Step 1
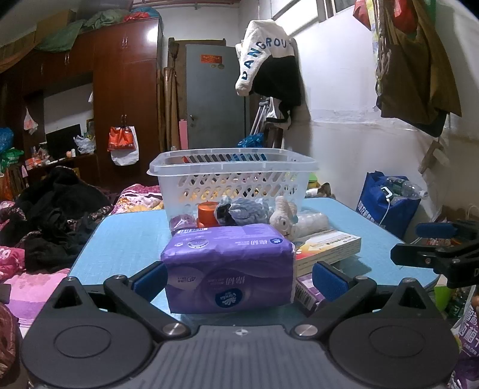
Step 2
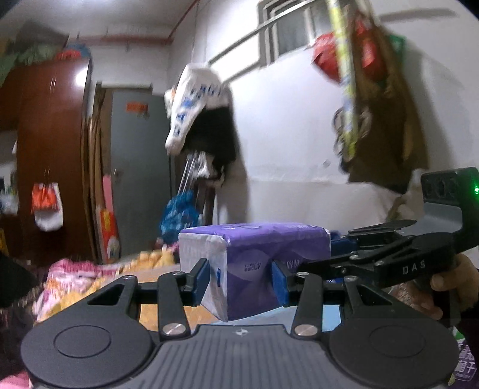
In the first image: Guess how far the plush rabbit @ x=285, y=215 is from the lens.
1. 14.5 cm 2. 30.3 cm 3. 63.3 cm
2. 30.3 cm
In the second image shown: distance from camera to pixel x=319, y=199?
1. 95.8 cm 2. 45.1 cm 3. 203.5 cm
1. 95.8 cm
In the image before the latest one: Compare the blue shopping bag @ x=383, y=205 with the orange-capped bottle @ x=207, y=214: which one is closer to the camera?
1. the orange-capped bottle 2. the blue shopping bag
1. the orange-capped bottle
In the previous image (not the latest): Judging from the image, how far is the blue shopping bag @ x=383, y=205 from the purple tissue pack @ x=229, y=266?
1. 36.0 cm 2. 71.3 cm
2. 71.3 cm
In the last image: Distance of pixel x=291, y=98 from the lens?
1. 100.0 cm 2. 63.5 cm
1. 100.0 cm
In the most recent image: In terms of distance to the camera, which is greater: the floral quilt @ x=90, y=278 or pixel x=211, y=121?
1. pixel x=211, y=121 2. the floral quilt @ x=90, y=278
1. pixel x=211, y=121
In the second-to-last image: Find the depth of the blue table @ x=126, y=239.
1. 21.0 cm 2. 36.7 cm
2. 36.7 cm
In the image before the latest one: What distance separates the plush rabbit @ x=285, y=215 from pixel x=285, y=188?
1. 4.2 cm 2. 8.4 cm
2. 8.4 cm
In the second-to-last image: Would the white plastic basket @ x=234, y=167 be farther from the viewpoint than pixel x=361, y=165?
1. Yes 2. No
2. No
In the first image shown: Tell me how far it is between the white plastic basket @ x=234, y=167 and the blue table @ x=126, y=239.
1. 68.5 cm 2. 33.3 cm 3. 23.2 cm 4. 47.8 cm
3. 23.2 cm
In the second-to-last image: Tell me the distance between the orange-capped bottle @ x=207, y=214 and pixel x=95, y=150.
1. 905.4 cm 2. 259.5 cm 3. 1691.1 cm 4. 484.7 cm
2. 259.5 cm
